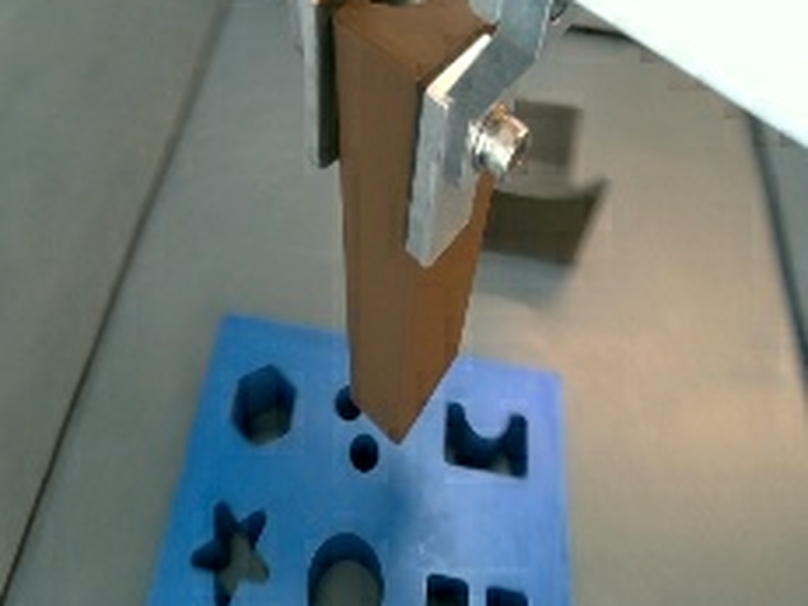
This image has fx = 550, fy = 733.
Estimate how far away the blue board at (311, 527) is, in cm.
31.7
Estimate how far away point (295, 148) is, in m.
0.507
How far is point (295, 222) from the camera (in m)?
0.472
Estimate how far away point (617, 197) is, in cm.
47.8
